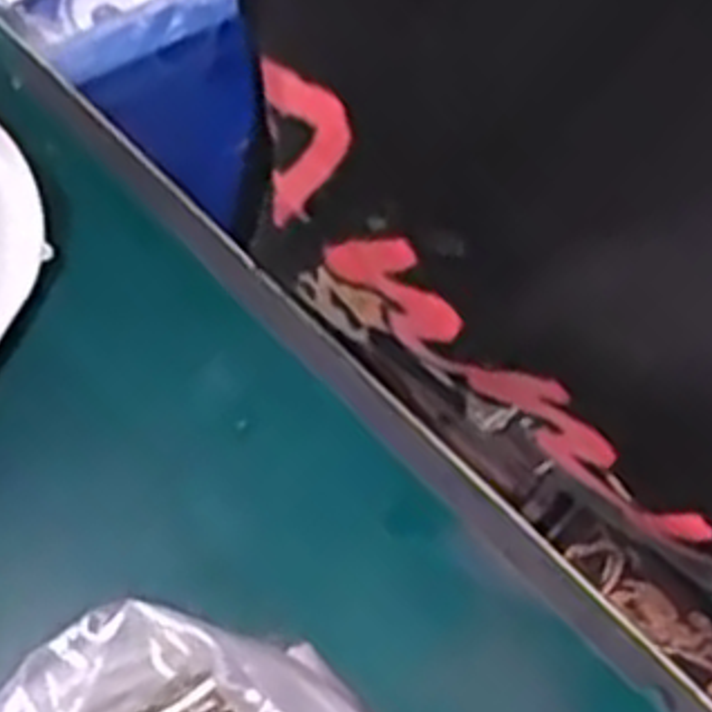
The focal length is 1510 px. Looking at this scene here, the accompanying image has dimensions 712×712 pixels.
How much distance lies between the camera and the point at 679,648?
1.161ft

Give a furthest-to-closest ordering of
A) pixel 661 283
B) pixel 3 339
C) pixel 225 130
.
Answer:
pixel 225 130 → pixel 3 339 → pixel 661 283

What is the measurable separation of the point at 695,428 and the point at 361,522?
0.13 meters

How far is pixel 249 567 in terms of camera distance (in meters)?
0.37

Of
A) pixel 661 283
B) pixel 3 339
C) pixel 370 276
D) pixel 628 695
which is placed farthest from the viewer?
pixel 3 339

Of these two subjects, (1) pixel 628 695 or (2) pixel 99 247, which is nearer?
(1) pixel 628 695

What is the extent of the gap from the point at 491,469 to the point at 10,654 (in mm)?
126

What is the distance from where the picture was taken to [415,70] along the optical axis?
25.2cm

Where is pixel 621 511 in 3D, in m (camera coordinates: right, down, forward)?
(0.050, 0.029, 0.283)

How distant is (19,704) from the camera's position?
0.27m

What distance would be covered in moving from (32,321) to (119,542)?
67 mm

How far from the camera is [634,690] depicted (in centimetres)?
34.9

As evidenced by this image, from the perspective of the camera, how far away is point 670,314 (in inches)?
9.87

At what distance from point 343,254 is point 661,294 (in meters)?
0.07

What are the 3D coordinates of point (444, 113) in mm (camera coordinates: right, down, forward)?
(15, -40, 253)

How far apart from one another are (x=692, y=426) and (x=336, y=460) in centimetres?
14.0

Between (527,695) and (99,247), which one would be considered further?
(99,247)

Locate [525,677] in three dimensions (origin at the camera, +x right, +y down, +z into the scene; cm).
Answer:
(4.0, 7.6, 35.3)

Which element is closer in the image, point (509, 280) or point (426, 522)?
point (509, 280)

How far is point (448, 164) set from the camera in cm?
25.7

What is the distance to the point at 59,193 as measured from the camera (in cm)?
42.3

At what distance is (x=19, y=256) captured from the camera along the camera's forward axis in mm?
403
